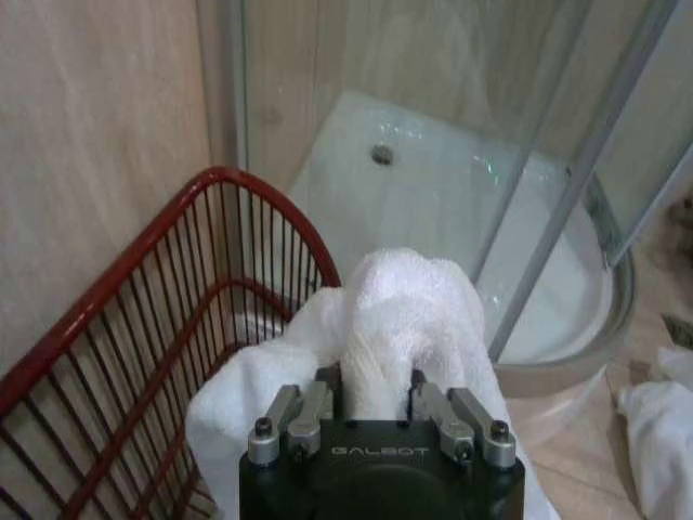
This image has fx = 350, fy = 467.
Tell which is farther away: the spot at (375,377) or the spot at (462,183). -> the spot at (462,183)
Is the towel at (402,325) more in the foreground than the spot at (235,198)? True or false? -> true
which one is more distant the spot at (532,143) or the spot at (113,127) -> the spot at (532,143)
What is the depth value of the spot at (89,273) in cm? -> roughly 34.0 cm
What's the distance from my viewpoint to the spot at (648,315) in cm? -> roughly 105.1 cm
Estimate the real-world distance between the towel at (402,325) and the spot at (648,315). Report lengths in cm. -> roughly 121.7 cm
